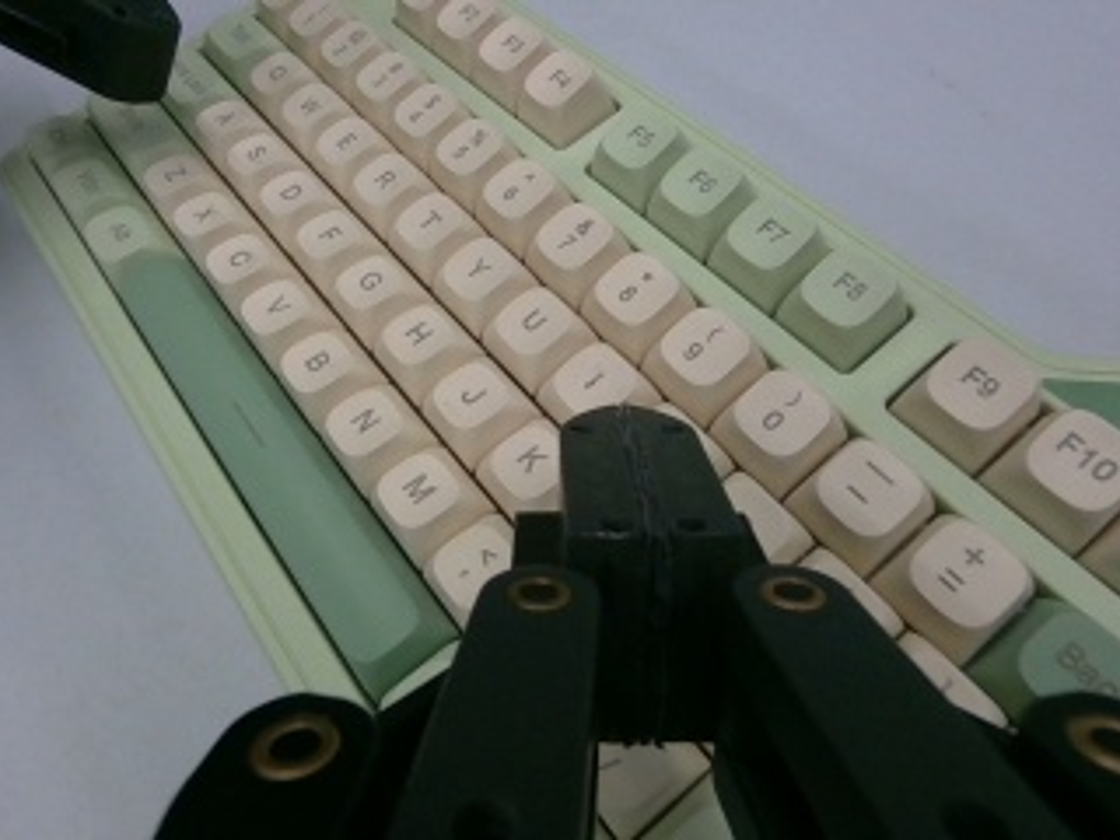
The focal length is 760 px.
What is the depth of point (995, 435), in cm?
12.8
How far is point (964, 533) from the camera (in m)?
0.120
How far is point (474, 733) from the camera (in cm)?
5.2
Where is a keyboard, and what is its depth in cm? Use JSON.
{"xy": [404, 250], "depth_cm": 17.1}
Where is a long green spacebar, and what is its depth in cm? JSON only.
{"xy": [383, 621], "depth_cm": 12.8}
